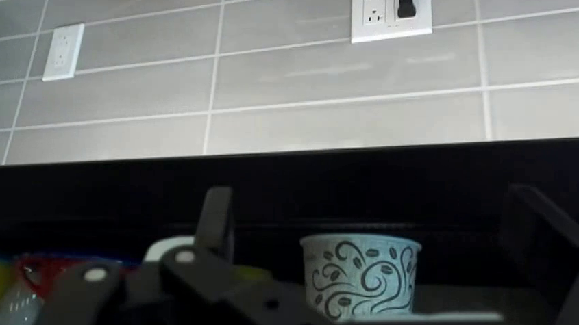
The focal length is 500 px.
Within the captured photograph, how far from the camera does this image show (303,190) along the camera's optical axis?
1.069ft

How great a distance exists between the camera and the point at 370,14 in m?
0.74

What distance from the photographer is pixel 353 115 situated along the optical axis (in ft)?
2.31

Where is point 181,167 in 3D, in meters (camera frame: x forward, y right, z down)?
(0.358, -0.077, 0.004)

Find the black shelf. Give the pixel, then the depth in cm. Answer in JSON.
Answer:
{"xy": [362, 187], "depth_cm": 31.5}

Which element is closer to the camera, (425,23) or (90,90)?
(425,23)

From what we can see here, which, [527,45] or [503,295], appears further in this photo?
[527,45]

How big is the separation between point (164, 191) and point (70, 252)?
12.5 cm

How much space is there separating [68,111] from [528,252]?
0.87 meters

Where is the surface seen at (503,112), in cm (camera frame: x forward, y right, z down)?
(64.4, 27.1, -6.4)

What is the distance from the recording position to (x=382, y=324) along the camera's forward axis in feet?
0.31

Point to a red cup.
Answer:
(47,269)

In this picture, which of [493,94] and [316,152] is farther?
[493,94]

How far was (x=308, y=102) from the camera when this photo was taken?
735 millimetres

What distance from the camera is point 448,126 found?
65.9cm

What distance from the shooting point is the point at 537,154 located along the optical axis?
29.1 centimetres

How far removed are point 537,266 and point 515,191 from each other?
0.079 feet

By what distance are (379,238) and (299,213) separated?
0.181 ft

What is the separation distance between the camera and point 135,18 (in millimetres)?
899
